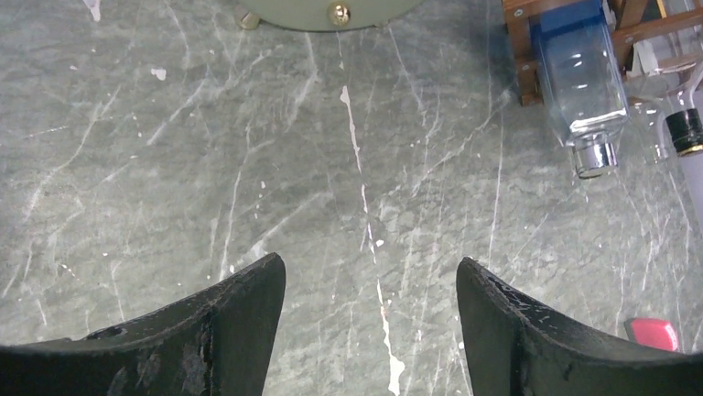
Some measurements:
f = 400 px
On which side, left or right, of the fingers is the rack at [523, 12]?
right

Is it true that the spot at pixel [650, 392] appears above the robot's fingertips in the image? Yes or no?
no

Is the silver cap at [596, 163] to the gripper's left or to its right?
right

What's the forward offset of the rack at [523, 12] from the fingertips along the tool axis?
272 millimetres

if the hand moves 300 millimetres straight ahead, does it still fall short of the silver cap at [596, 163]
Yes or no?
no

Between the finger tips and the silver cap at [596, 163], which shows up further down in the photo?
the finger tips

